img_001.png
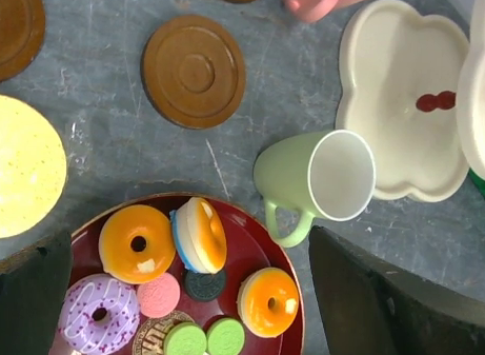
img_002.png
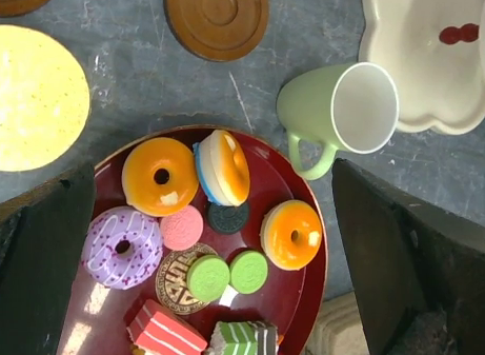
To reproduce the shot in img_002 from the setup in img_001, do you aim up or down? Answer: down
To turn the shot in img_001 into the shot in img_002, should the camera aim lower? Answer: yes
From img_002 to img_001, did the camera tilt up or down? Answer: up
